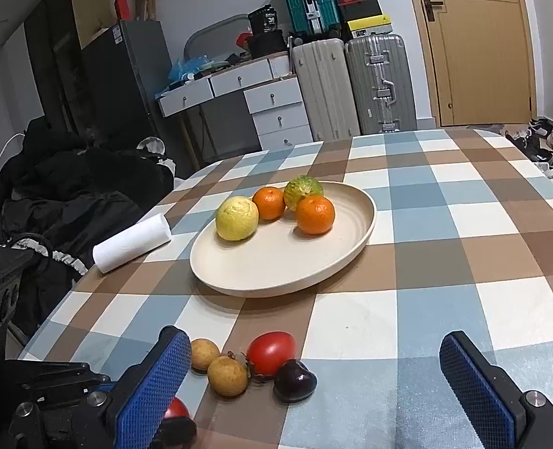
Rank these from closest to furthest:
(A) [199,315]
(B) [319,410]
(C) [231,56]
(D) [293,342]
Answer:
(B) [319,410]
(D) [293,342]
(A) [199,315]
(C) [231,56]

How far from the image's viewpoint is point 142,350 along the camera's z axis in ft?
0.899

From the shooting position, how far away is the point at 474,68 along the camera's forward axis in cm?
196.7

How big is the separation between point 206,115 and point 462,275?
2.608 meters

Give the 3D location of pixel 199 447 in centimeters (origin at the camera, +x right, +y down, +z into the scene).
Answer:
(-6.2, 15.5, 16.8)

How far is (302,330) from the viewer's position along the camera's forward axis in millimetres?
243

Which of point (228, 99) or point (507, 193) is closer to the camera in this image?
point (507, 193)

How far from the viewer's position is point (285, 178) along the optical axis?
0.579 m

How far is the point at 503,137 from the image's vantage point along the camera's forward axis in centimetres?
49.5

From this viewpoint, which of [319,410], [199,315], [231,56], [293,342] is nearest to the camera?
[319,410]

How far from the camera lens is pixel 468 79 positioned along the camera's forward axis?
204.4 cm

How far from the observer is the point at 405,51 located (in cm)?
161.9

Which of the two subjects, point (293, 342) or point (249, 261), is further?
point (249, 261)

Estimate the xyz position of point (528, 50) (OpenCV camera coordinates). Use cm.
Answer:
(210.1, -163.2, 162.0)

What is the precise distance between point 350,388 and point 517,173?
41.6 centimetres

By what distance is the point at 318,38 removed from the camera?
5.829 feet

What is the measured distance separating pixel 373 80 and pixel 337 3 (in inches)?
25.89

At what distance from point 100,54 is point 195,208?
244.2 centimetres

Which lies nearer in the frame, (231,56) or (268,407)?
(268,407)

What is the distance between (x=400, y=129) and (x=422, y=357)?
6.625 ft

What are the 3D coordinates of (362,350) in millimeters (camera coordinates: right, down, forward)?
(63, 95, 206)

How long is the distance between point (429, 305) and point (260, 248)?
209 mm

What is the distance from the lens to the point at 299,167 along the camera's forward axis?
60.9cm
